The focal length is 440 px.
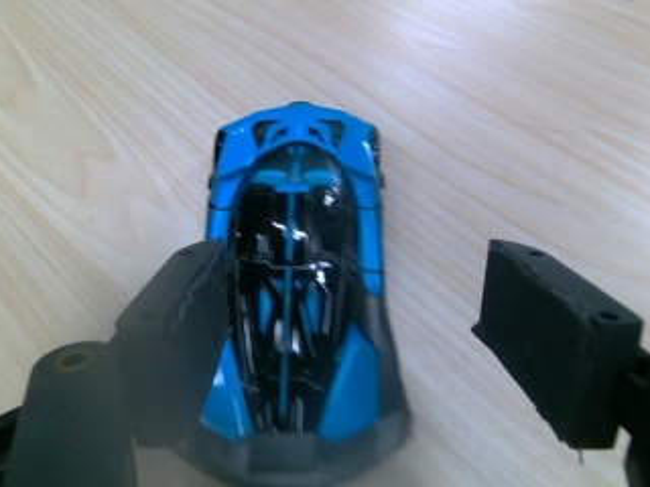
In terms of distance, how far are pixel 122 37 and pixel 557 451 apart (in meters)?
0.28

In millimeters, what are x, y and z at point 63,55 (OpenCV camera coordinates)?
(-145, -104, 240)

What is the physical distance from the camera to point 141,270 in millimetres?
173

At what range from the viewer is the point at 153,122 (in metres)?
0.21

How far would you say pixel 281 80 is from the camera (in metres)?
0.23

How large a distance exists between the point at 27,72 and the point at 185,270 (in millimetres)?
224

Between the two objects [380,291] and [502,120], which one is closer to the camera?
[380,291]

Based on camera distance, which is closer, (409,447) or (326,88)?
(409,447)

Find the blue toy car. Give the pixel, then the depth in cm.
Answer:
(297,252), 13.6 cm

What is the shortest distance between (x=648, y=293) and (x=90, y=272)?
0.21 m

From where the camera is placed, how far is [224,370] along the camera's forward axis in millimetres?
126

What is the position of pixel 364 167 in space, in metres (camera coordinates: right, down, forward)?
(0.015, -0.028, 0.165)

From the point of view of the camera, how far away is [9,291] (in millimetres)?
170

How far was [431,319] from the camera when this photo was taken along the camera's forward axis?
0.531 ft

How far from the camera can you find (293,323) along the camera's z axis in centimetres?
13.0

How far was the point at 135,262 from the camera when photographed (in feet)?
0.57

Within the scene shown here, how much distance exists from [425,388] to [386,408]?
36mm

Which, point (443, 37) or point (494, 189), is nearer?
point (494, 189)
